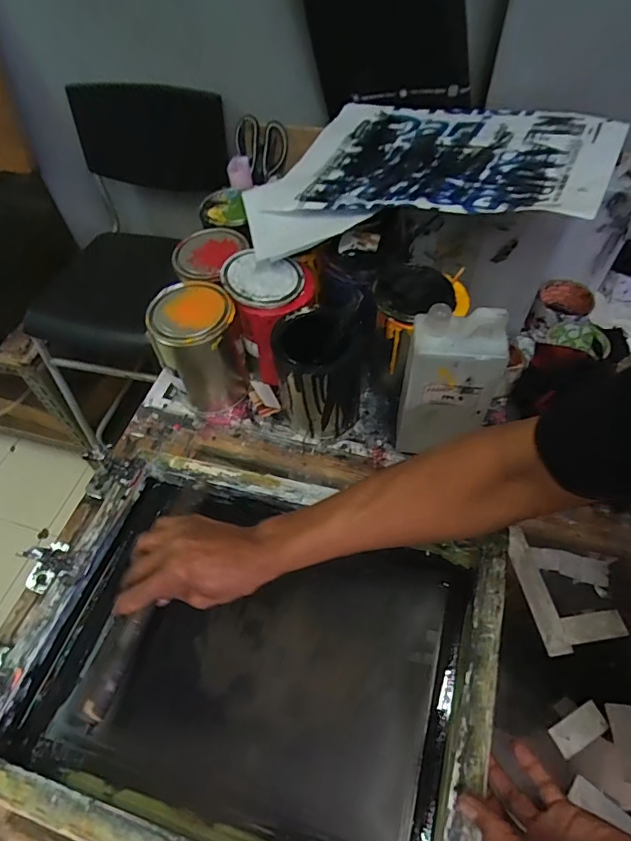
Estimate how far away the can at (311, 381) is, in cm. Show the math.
Edges: (319, 306), (319, 440)
True size ~ 17.4 cm
Size in pixels = 440 - 306 = 134 px
Focal length ~ 480 px
Distance = focal length * true size / size in pixels = 480 * 17.4 / 134 = 62.3 cm
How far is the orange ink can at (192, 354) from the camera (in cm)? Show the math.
Edges: (204, 281), (204, 413)
True size ~ 18.1 cm
Size in pixels = 413 - 281 = 132 px
Distance = focal length * true size / size in pixels = 480 * 18.1 / 132 = 65.8 cm
